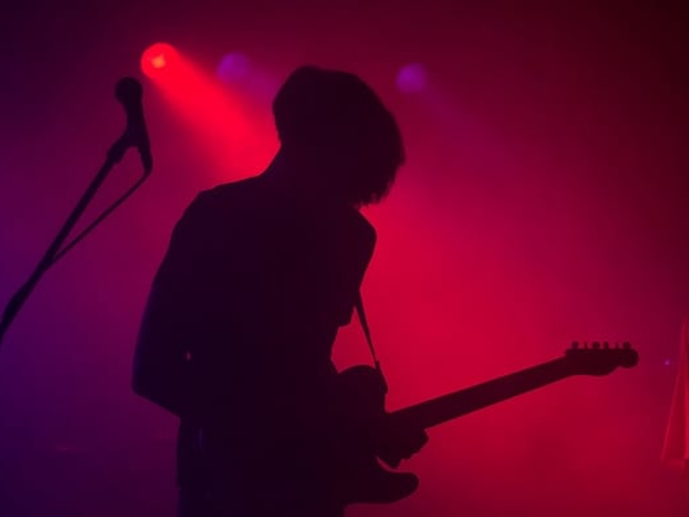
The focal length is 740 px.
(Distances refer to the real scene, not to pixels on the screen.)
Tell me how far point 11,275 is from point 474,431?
4.12 m

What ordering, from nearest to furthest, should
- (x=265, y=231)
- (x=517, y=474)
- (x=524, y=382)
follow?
1. (x=265, y=231)
2. (x=524, y=382)
3. (x=517, y=474)

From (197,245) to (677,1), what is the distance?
6356 mm

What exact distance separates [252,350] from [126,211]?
17.8ft

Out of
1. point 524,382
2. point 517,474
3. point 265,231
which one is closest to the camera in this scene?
point 265,231

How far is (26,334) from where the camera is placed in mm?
6230

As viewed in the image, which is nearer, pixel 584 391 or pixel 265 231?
pixel 265 231

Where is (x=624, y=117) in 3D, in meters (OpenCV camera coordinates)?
(2.50, -1.26, 6.58)

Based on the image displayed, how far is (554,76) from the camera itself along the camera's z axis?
665cm

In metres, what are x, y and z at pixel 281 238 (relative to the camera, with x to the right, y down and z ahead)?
(-0.12, -0.04, 1.47)

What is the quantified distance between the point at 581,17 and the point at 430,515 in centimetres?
443

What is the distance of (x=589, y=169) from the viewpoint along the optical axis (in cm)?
662

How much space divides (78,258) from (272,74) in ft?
7.62

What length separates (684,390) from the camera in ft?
11.7

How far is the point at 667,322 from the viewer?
6340 millimetres

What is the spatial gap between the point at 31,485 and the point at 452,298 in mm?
3672

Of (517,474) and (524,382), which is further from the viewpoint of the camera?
(517,474)

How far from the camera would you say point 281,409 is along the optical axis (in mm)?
1375

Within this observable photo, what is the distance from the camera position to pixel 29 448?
5.05m

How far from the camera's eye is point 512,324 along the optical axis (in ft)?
21.5

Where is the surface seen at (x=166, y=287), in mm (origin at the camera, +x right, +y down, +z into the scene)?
(-332, 53, 1379)

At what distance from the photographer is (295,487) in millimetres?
1357
